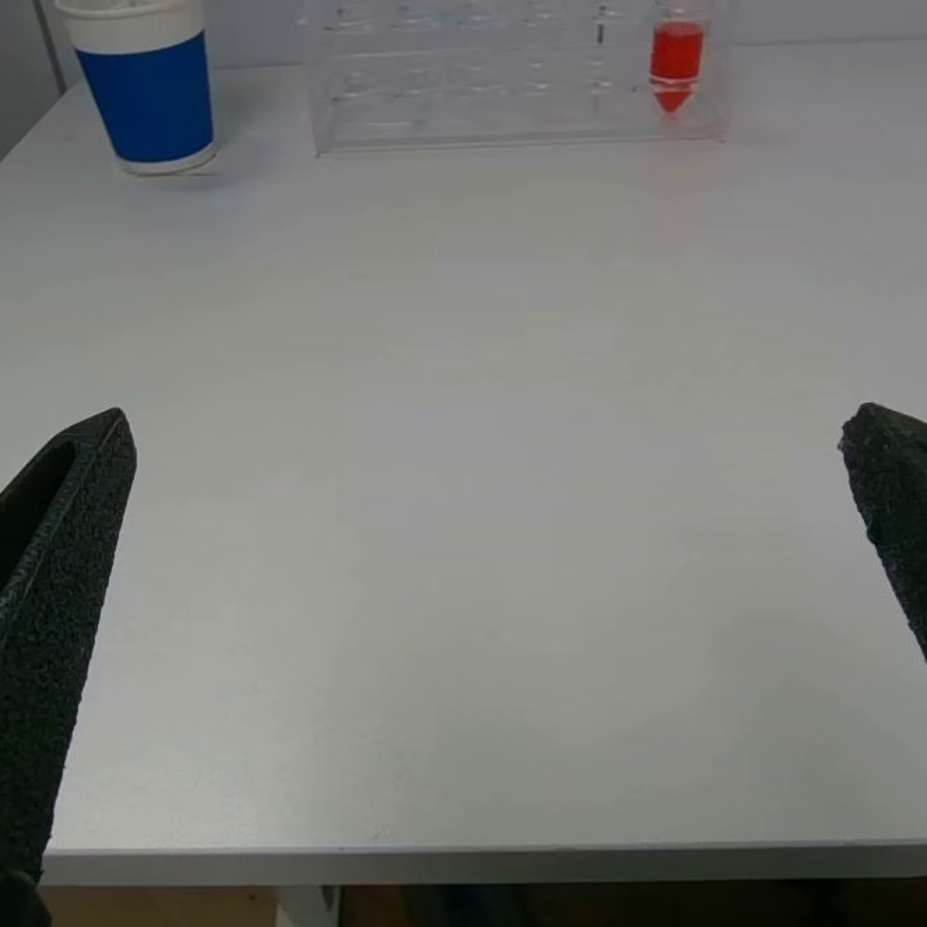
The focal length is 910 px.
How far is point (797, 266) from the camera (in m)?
0.410
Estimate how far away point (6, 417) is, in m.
0.355
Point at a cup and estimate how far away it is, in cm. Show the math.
Pixel: (134, 17)
Endpoints: (86, 78), (208, 69)
Size in pixels = sqrt((208 - 86)**2 + (78 - 69)**2) = 122 px
Real size ~ 6.6 cm
Depth = focal length * real size / size in pixels = 910 * 6.6 / 122 = 49.2 cm
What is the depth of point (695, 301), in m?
0.392
